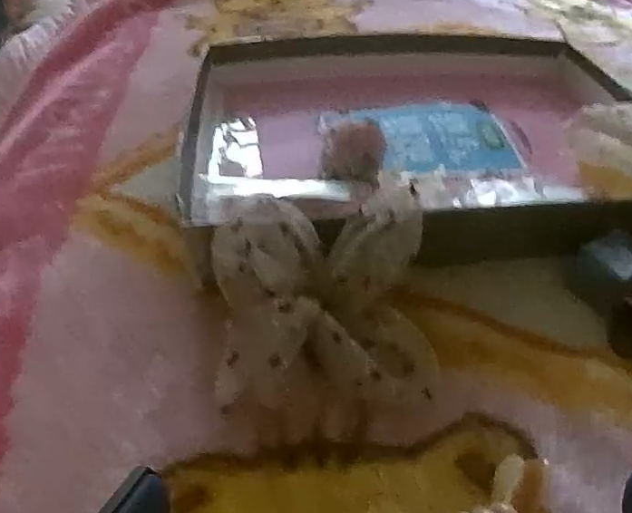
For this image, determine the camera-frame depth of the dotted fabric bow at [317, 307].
Around 22.1 cm.

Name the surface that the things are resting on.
A soft, patterned blanket.

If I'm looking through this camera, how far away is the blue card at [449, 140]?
Close to 35.5 cm.

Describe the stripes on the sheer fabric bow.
It has dark spots, not stripes.

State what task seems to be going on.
Apparently handling a bow by an open box.

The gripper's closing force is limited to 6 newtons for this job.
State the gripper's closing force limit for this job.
The closing force limit is 6 newtons.

